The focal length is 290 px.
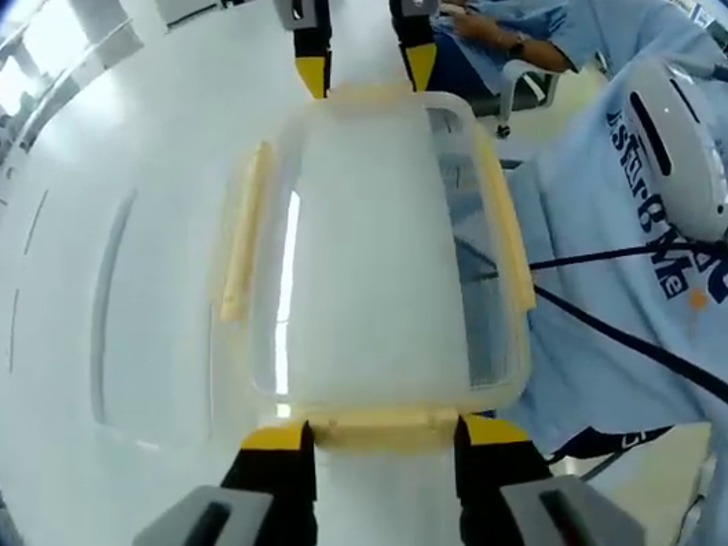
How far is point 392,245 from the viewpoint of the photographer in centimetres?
14.2

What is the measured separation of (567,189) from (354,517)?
0.984ft

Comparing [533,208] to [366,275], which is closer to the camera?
[366,275]

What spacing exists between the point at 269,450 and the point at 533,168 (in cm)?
33.4

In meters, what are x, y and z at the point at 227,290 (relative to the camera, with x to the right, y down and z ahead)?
(-0.069, 0.008, 0.136)

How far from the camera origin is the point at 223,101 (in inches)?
8.51

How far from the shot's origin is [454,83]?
0.641 meters

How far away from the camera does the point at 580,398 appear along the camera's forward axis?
0.667 feet

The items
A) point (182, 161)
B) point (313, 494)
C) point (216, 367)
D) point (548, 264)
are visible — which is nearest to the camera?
point (313, 494)

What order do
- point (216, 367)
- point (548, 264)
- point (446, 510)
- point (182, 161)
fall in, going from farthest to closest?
point (548, 264)
point (182, 161)
point (216, 367)
point (446, 510)

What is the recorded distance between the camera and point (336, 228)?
0.484ft

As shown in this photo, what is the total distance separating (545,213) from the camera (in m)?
0.240

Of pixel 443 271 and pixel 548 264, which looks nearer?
pixel 443 271

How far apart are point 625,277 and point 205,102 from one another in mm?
408

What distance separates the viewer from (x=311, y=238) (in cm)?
14.8

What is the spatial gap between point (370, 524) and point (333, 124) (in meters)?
0.239

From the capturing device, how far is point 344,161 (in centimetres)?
16.2

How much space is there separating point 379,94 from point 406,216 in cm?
11.0

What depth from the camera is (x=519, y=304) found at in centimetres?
12.1

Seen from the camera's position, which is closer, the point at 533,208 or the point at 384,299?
the point at 384,299

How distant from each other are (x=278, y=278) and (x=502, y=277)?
11.3 cm

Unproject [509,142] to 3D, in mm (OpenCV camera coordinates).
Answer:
(641, -596, 1087)

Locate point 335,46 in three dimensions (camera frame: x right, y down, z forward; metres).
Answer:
(-0.034, -0.240, 0.236)
